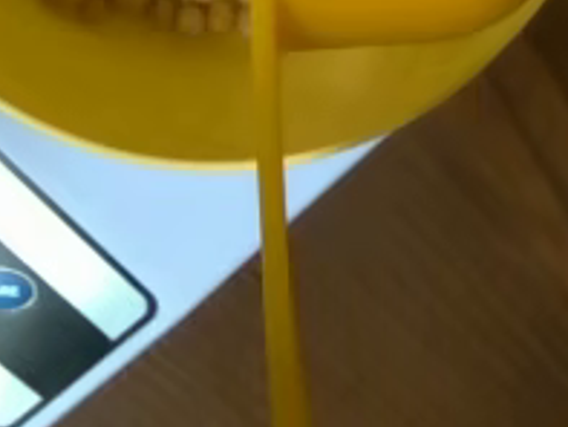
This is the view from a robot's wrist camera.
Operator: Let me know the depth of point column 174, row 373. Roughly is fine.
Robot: approximately 10 in
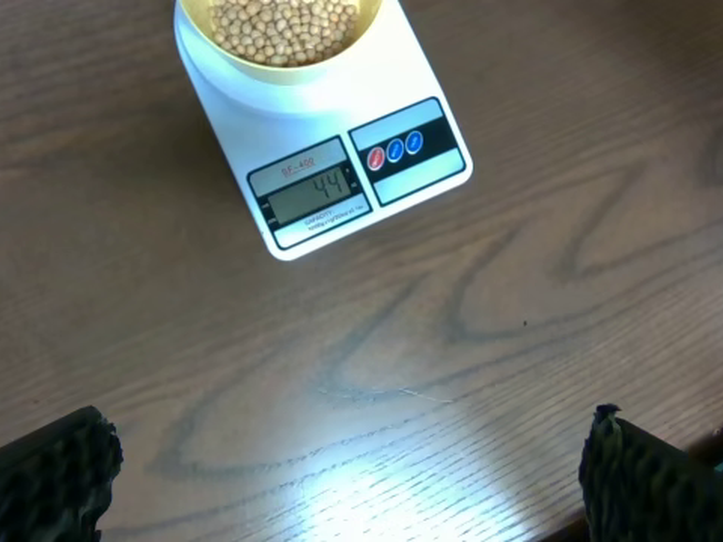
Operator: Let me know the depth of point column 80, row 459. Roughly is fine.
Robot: approximately 3 in
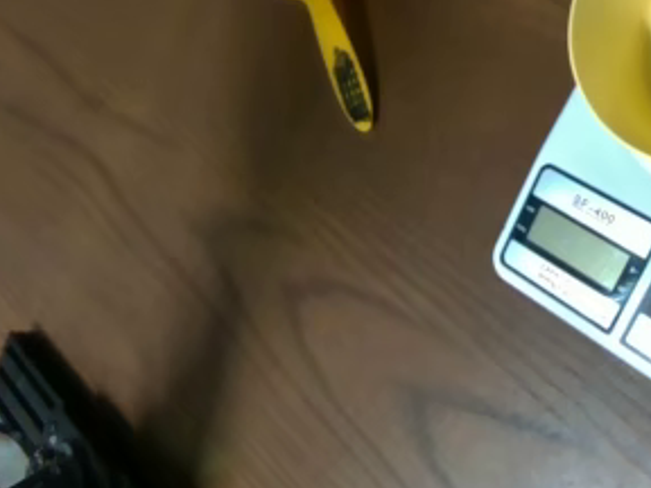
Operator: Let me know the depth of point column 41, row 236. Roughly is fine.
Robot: approximately 26 in
